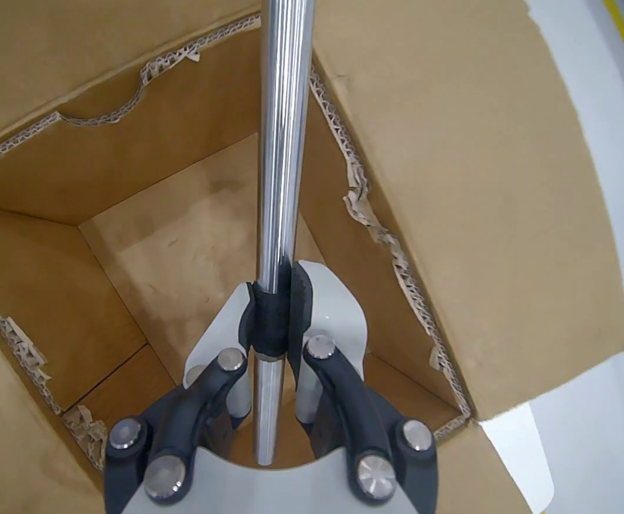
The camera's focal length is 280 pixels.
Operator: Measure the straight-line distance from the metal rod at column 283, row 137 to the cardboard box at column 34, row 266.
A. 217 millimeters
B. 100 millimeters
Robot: A
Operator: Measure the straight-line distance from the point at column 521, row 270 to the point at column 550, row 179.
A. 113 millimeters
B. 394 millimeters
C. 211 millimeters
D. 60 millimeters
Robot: D
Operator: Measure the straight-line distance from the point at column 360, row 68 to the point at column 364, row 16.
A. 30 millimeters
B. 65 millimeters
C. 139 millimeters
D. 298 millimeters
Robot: A
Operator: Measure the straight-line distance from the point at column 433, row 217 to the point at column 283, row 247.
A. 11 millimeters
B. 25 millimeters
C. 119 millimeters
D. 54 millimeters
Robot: C
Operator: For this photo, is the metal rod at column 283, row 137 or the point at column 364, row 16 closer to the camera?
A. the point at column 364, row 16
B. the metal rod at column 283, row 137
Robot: B
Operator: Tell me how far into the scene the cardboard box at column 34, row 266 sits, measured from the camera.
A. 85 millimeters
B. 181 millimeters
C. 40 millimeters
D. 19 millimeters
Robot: B
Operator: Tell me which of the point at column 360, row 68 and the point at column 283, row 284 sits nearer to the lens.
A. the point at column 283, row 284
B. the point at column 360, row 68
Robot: A
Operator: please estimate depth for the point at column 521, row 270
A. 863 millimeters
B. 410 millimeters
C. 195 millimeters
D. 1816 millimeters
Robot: C
